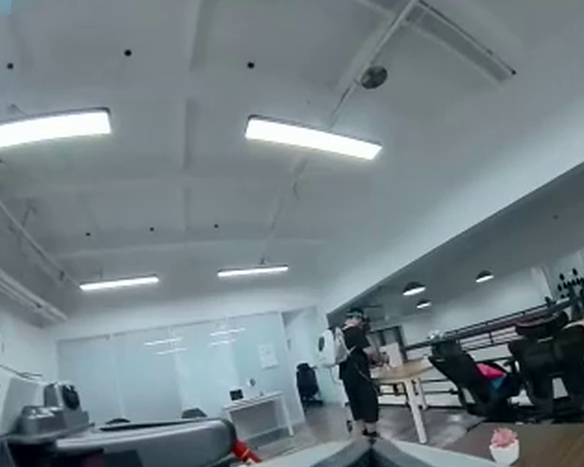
[INFO] true distance the surface at (x=473, y=419) to the surface at (x=418, y=50): 3.95 m
[INFO] distance from camera to the surface at (x=418, y=50): 2.45 m
[INFO] the surface at (x=392, y=69) camera distance: 2.68 m
[INFO] the surface at (x=371, y=219) depth value: 4.76 m
[INFO] the surface at (x=303, y=241) z-depth: 6.26 m
[INFO] distance camera to the surface at (x=117, y=208): 4.23 m
